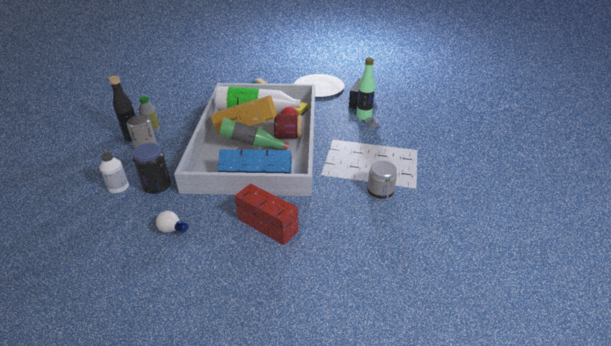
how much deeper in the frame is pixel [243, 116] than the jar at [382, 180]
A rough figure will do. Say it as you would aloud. Twenty-two centimetres
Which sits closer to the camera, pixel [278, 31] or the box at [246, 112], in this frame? The box at [246, 112]
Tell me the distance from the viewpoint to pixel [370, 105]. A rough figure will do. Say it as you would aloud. One hundred fifty centimetres
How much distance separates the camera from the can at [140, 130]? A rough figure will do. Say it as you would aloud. One hundred thirty-one centimetres
